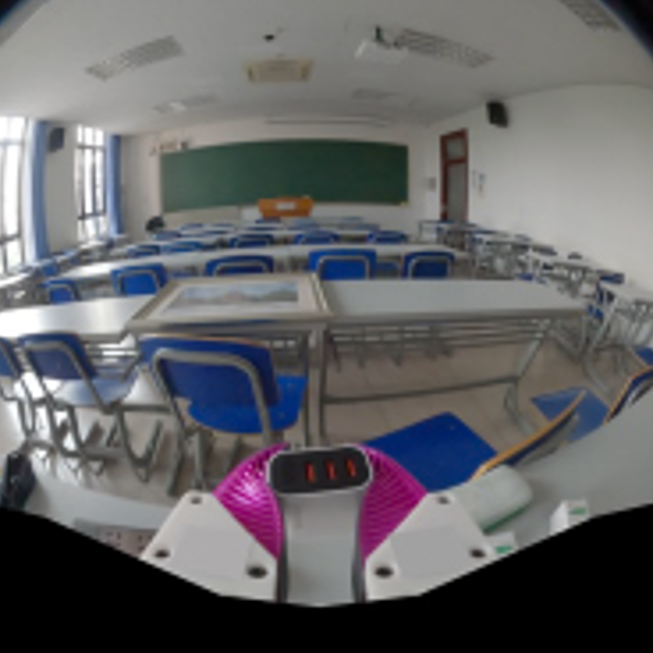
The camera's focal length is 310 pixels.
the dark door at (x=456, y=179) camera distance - 552cm
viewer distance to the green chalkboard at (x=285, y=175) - 590cm
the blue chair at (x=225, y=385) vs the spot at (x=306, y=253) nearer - the blue chair at (x=225, y=385)
